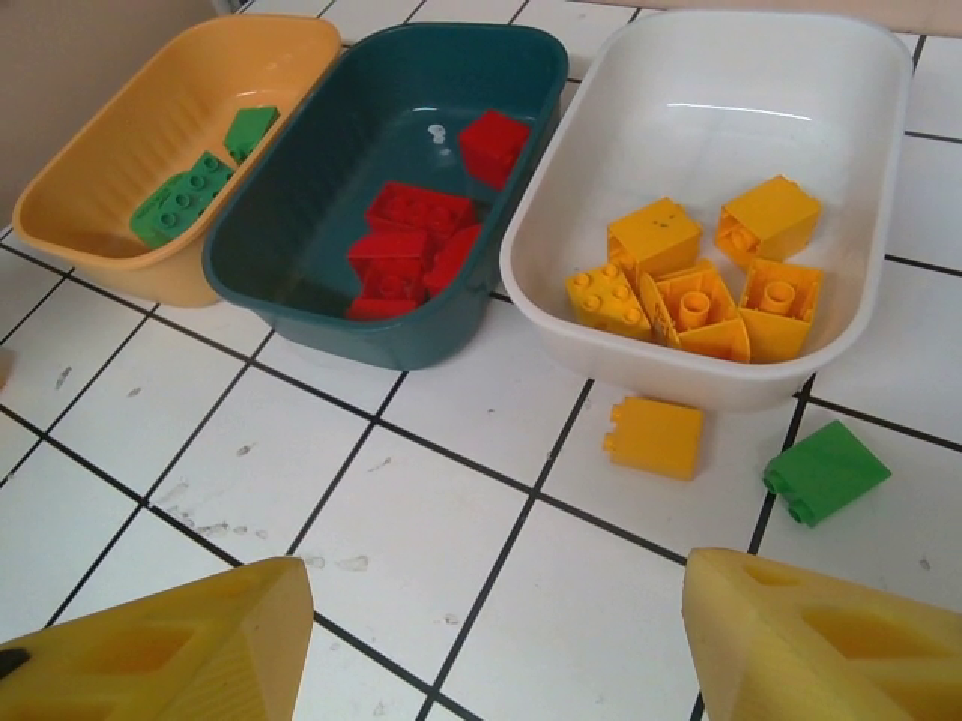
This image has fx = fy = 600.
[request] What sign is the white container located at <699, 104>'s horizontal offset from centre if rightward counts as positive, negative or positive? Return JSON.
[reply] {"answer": "positive"}
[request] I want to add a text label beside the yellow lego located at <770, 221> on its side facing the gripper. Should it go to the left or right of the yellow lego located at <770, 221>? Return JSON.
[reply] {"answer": "left"}
